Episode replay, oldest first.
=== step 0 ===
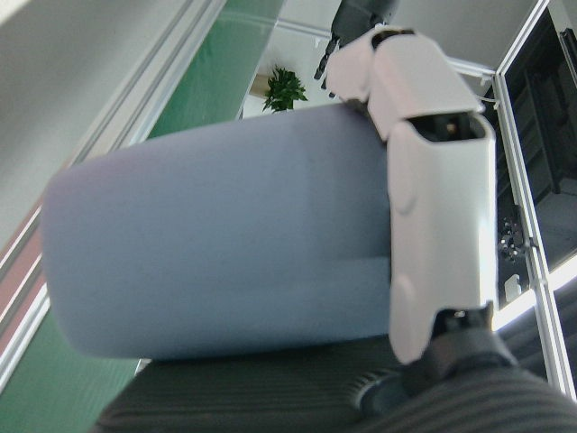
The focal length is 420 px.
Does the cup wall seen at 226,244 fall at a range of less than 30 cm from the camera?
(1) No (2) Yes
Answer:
2
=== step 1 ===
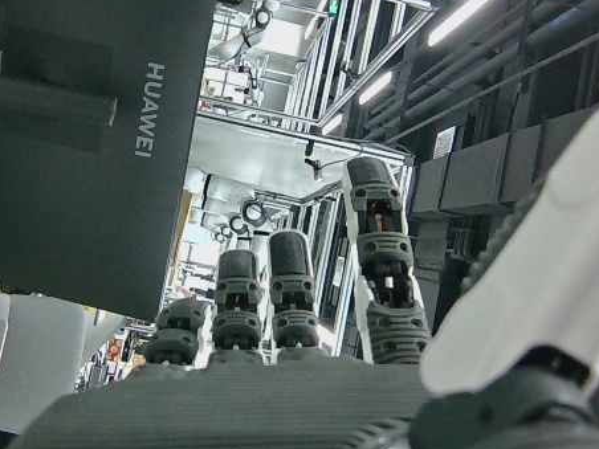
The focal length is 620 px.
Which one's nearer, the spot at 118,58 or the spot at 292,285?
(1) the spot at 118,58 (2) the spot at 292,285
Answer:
2
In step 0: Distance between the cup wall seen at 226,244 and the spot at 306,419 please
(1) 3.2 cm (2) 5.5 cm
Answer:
2
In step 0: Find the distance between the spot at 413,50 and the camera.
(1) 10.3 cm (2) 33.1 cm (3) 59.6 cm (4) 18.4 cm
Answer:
1
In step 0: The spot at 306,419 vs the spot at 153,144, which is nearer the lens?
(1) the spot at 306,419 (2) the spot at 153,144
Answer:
1
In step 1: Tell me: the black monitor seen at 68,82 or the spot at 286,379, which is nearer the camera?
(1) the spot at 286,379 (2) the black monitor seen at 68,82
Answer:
1
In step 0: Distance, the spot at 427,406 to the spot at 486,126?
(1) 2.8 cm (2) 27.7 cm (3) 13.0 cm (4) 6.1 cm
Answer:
4
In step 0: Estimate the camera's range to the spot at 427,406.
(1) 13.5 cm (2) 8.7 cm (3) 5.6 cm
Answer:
2
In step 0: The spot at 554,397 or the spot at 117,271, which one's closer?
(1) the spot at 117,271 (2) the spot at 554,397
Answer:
2
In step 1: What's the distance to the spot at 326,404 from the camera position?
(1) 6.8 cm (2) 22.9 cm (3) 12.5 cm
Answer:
3
